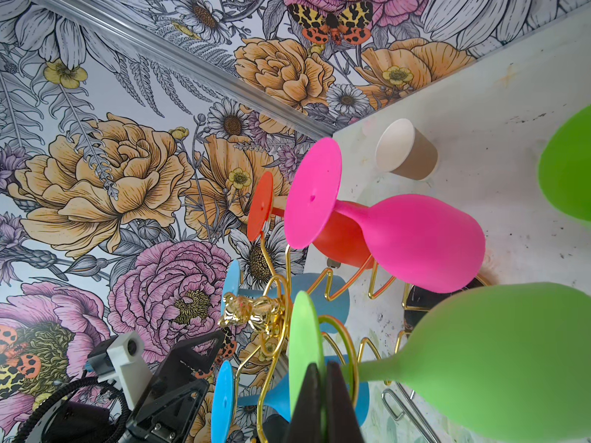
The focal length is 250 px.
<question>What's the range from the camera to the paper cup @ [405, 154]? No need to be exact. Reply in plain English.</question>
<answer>Depth: 408mm.</answer>
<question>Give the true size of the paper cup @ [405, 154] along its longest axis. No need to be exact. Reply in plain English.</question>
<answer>Probably 109mm.</answer>
